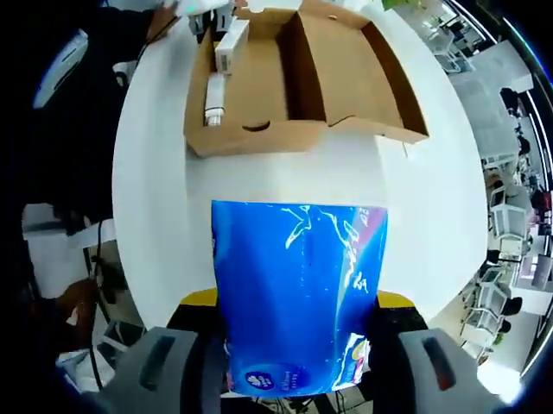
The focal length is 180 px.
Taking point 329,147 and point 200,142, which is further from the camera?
point 329,147

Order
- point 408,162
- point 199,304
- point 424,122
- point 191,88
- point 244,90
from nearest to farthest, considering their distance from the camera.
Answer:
point 199,304
point 191,88
point 424,122
point 244,90
point 408,162

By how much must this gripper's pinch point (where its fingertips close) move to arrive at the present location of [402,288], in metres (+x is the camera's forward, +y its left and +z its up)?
(0.176, -0.228, -0.110)

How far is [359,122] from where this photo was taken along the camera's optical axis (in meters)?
0.163

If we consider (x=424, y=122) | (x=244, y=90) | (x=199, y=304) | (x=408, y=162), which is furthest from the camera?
(x=408, y=162)

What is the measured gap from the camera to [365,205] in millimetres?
289

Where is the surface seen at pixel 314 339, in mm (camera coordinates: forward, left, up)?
(71, -13, -63)

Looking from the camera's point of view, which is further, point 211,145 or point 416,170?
point 416,170

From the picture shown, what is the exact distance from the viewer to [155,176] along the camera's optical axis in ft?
0.729

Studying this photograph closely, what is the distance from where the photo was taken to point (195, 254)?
9.15 inches

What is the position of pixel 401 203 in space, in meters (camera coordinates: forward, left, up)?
(0.306, -0.218, 0.012)

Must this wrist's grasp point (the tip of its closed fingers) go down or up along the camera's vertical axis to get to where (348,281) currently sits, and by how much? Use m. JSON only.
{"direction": "up", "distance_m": 0.023}

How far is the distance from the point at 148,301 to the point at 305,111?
39.6 centimetres

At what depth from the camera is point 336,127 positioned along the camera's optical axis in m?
0.178

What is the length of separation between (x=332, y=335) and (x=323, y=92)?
22.9cm

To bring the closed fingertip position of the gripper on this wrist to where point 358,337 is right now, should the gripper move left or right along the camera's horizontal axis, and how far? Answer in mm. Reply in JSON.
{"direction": "right", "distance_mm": 26}

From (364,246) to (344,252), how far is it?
11 mm

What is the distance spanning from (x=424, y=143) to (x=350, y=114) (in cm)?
30.1

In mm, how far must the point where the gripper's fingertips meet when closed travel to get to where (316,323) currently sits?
55

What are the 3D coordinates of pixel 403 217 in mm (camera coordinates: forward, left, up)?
(306, -223, -15)

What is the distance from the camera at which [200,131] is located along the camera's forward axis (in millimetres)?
155

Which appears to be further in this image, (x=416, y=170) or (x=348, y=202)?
(x=416, y=170)

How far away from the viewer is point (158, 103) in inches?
8.72

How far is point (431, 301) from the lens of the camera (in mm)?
332

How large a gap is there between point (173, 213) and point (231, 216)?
209 millimetres

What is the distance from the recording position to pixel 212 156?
0.768ft

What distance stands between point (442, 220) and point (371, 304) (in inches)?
17.20
